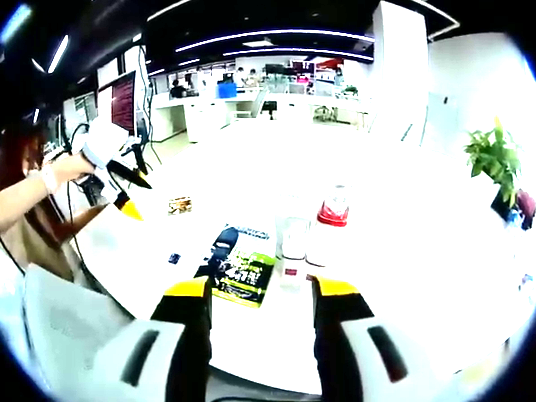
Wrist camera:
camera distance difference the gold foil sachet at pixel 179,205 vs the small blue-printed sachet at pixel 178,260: 5 in
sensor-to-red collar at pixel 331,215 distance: 8 in
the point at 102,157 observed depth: 9 in
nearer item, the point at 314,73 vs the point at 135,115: the point at 135,115
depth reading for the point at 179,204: 17 in
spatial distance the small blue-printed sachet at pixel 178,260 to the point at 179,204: 7 in
